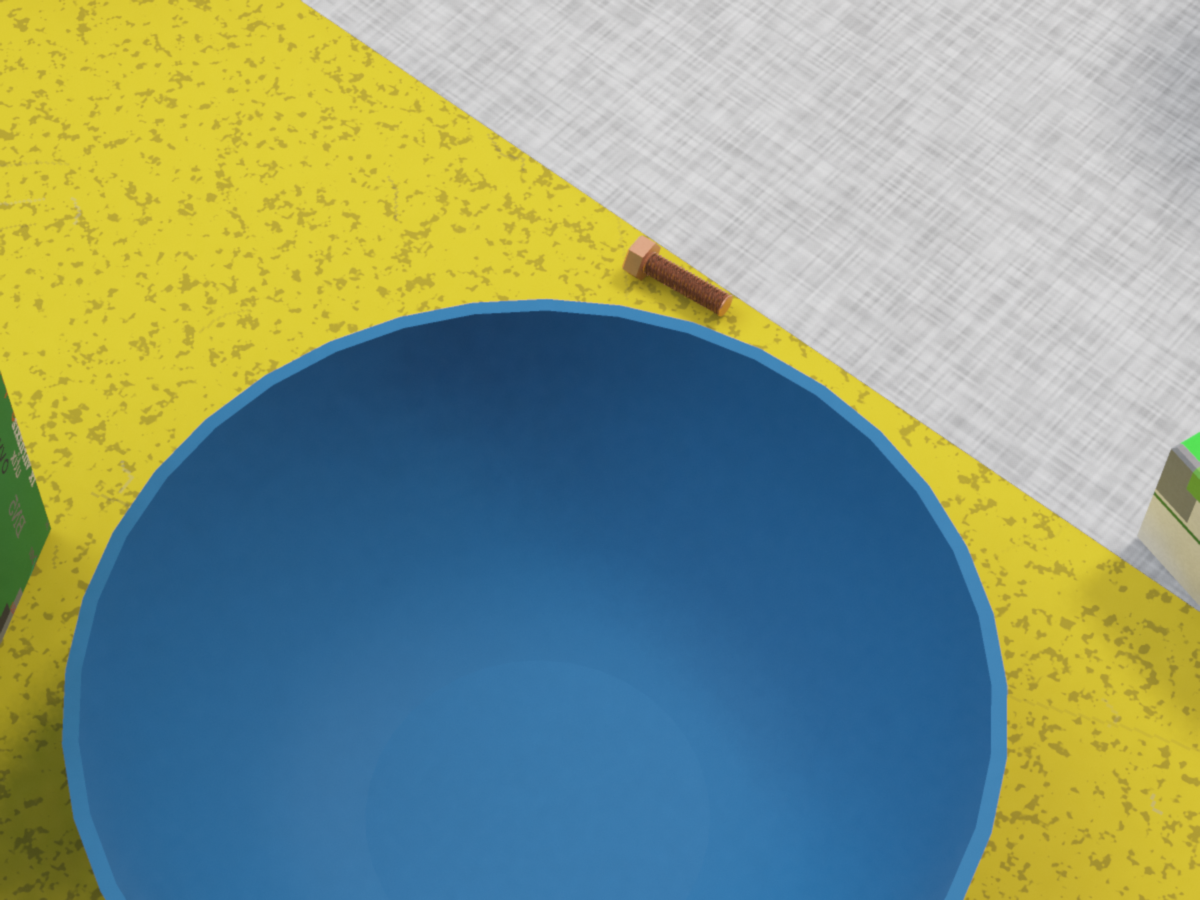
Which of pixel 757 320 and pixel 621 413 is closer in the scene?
pixel 621 413

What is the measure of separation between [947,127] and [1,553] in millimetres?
259

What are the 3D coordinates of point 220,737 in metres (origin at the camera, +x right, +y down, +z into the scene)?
(-0.077, 0.059, 0.503)

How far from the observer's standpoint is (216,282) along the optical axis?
594 millimetres

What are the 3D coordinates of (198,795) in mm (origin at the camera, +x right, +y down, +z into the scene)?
(-80, 69, 493)

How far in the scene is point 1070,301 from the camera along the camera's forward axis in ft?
1.954

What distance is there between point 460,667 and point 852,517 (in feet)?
0.302

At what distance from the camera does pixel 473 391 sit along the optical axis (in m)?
0.524

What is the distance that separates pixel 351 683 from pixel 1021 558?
0.153 m

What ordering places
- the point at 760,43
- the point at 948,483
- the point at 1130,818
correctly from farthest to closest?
the point at 760,43 → the point at 948,483 → the point at 1130,818

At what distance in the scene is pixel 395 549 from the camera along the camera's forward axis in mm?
532

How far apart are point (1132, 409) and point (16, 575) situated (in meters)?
0.258

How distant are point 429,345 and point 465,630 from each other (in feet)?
0.215

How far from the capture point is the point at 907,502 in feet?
1.616

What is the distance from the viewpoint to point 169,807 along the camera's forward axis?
484mm

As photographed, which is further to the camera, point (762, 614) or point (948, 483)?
point (948, 483)

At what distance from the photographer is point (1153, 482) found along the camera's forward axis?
0.568 metres

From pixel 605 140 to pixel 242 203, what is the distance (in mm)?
92

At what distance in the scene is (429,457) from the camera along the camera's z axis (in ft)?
1.734

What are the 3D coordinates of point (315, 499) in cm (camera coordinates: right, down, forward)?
(-6.0, 1.0, 52.0)

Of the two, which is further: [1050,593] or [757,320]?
[757,320]

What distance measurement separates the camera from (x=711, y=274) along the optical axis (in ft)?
1.962

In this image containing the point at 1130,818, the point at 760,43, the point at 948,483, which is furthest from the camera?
the point at 760,43
